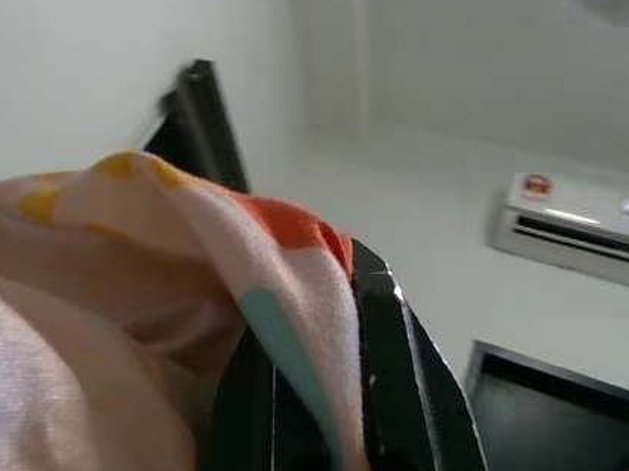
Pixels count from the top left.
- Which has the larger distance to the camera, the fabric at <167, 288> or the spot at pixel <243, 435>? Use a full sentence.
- In this photo, of the fabric at <167, 288> and the spot at pixel <243, 435>, the more distant one is the fabric at <167, 288>.
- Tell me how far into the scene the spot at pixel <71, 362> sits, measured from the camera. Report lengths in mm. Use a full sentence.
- The camera is separated from the spot at pixel <71, 362> by 78 mm.
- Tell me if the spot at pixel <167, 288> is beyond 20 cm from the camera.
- no
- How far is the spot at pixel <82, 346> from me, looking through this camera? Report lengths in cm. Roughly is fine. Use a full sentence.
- The camera is separated from the spot at pixel <82, 346> by 8 cm.
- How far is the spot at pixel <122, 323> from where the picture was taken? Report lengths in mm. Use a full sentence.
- The spot at pixel <122, 323> sits 94 mm from the camera.
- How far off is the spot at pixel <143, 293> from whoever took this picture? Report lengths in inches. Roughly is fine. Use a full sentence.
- The camera is separated from the spot at pixel <143, 293> by 4 in.
